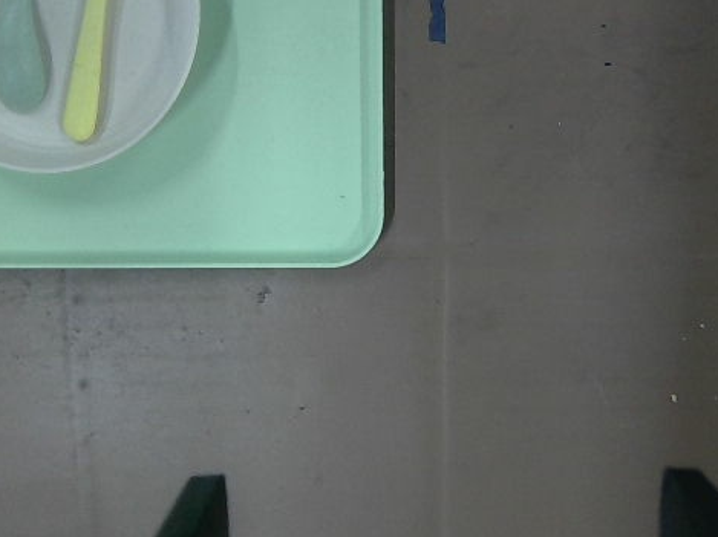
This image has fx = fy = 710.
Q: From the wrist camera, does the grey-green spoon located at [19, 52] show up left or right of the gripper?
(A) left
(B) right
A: (A) left
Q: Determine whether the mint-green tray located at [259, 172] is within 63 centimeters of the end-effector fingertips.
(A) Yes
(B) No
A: (A) Yes
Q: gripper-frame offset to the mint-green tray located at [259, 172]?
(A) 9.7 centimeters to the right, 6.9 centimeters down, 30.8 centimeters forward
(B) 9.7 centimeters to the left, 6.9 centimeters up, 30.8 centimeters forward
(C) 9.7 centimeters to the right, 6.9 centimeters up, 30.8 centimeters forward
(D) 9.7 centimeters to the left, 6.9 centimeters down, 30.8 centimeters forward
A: (B) 9.7 centimeters to the left, 6.9 centimeters up, 30.8 centimeters forward
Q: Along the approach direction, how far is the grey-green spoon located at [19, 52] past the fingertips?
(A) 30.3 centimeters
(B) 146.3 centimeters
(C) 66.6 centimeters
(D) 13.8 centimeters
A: (A) 30.3 centimeters
